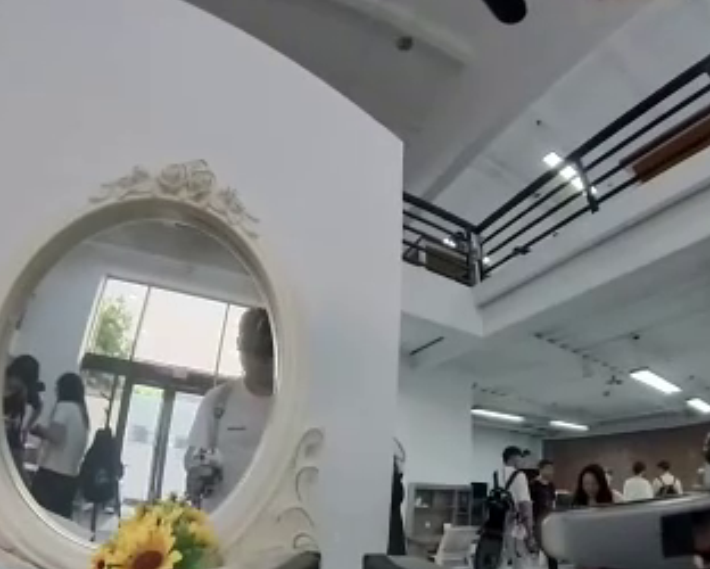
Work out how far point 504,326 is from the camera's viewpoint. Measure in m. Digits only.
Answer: 2.832
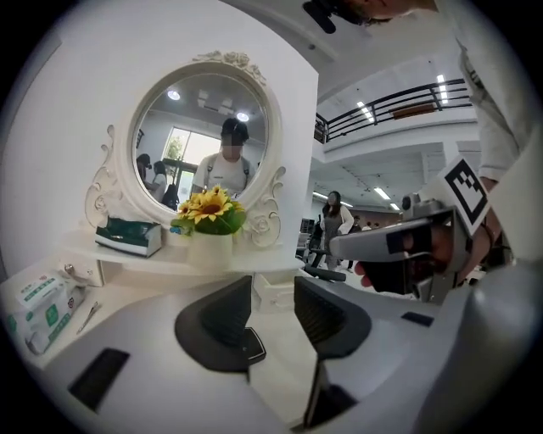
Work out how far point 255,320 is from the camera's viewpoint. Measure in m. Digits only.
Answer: 0.228
